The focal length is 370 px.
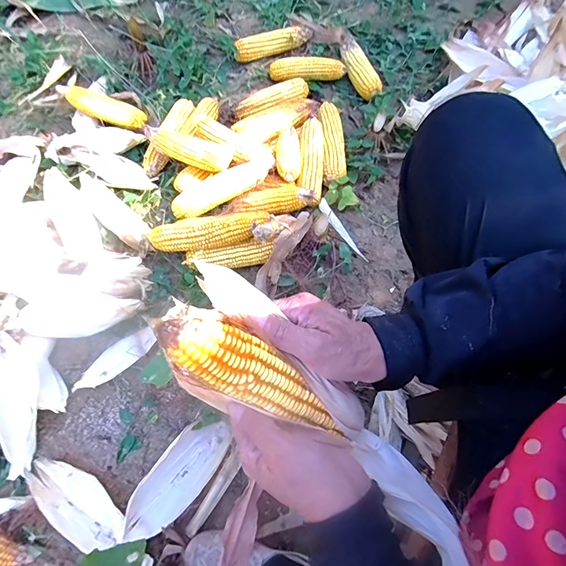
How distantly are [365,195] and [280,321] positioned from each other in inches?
22.29

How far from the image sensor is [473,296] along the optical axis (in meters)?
0.30

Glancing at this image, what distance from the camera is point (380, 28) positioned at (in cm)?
97.4

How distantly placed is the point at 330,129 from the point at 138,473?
741 mm

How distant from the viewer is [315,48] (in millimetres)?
961

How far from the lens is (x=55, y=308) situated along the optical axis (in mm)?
636

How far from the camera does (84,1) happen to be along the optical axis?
106.4cm

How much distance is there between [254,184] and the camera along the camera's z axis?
72.0 cm

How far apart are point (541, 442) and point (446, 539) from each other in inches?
5.11

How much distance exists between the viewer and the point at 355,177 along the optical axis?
79.5 cm

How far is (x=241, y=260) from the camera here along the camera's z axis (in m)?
0.70

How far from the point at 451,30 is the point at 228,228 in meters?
0.84

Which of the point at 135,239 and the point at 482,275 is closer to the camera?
the point at 482,275

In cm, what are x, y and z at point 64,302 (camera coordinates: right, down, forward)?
(-38.0, 3.4, 64.0)

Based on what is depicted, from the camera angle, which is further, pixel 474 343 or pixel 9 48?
pixel 9 48

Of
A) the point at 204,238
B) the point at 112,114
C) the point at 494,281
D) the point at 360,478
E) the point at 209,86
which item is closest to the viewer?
the point at 360,478

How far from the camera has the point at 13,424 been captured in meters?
0.57

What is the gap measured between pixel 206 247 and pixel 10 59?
846mm

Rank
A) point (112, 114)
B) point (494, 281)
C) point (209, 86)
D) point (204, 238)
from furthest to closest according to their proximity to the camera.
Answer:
point (209, 86), point (112, 114), point (204, 238), point (494, 281)

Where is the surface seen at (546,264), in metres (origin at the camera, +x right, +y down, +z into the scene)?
(0.212, -0.015, 0.297)

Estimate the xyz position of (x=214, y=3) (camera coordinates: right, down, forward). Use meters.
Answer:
(-0.195, -0.790, 1.044)

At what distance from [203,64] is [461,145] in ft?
2.58

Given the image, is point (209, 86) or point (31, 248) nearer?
point (31, 248)
